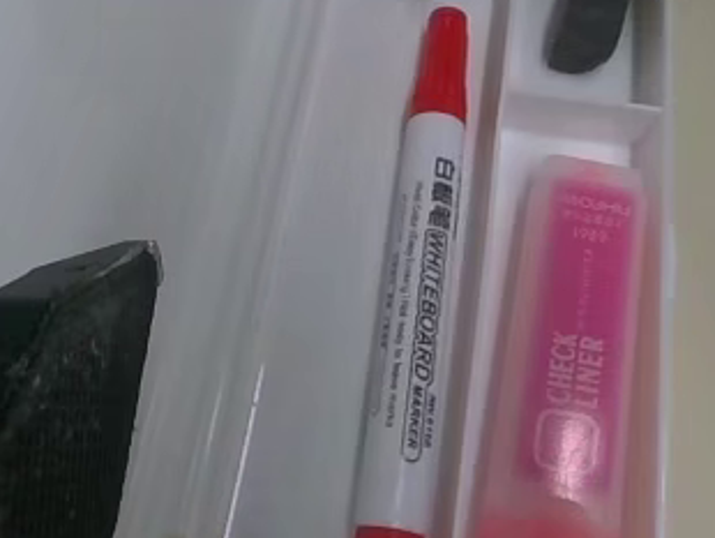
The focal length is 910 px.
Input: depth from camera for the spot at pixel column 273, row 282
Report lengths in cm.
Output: 19.6 centimetres
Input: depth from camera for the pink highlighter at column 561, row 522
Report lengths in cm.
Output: 17.0 centimetres
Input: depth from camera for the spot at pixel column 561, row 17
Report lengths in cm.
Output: 22.0 centimetres
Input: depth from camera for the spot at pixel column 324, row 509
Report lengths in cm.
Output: 18.1 centimetres
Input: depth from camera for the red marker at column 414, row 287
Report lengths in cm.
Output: 18.7 centimetres
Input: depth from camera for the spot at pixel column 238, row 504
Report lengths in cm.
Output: 18.1 centimetres
